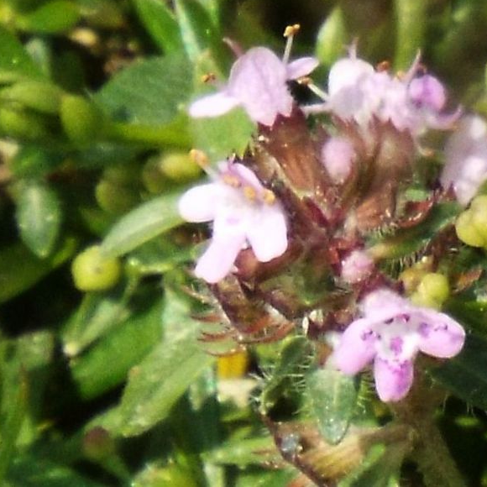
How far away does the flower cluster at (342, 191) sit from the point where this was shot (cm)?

7.8 cm, roughly.

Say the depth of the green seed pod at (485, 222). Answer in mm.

Its depth is about 74 mm.

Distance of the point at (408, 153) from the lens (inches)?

Its depth is about 3.1 in.

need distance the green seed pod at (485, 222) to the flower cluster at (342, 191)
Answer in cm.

0.8 cm

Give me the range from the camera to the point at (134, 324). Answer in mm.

Looks like 93 mm.

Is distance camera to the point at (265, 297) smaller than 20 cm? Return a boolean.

True

